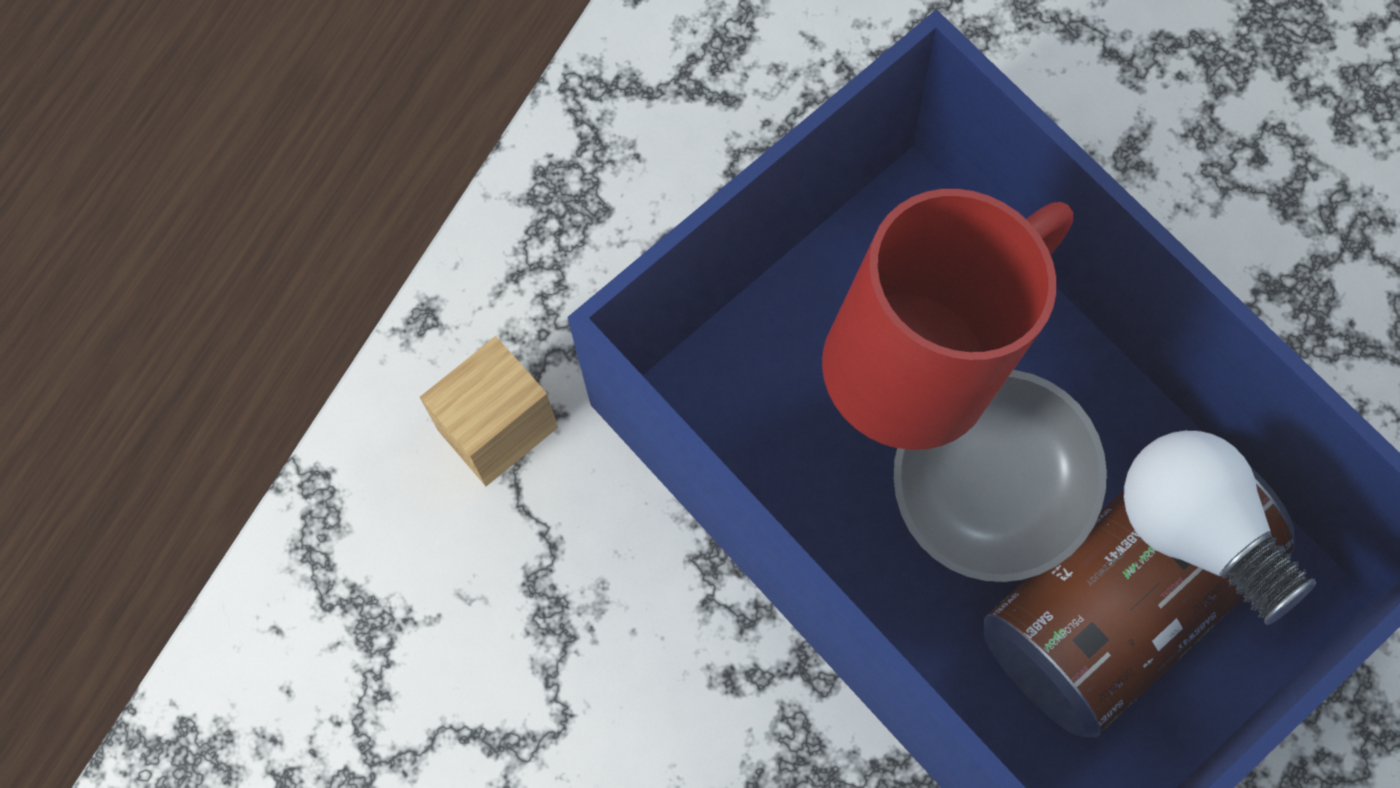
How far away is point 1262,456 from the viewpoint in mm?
839

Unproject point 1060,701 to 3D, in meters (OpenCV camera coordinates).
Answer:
(0.146, 0.124, 0.793)

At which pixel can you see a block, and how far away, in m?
(490, 410), 0.832 m

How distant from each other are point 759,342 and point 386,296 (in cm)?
80.0

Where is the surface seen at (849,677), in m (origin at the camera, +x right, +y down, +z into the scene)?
(0.063, 0.119, 0.826)

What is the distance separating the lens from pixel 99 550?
157.6 centimetres

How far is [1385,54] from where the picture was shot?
928mm

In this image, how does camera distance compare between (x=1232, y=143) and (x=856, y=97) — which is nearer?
(x=856, y=97)

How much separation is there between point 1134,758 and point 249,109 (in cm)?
110.4

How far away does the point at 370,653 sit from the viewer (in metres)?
0.85

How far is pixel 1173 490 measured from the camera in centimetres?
75.0

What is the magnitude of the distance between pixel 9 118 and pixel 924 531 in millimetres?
1154

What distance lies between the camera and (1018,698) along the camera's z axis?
840 millimetres

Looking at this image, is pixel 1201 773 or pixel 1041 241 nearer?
pixel 1041 241

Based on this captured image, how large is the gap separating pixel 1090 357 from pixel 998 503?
10.1 cm

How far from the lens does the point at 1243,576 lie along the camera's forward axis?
2.463ft

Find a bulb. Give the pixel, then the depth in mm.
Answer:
[1212,518], 748 mm

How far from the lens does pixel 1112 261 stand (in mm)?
825

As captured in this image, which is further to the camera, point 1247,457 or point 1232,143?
point 1232,143
